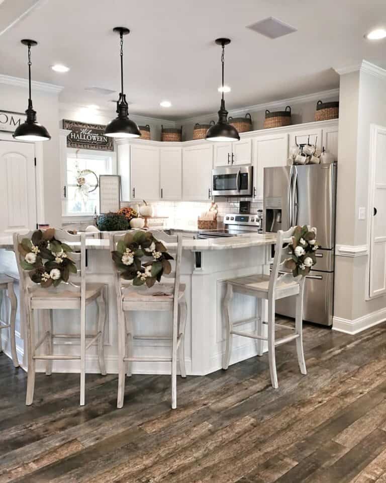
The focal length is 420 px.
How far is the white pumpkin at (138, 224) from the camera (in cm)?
606.6
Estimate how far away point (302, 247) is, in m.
3.225
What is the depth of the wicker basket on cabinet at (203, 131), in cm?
662.7
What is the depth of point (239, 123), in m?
6.086
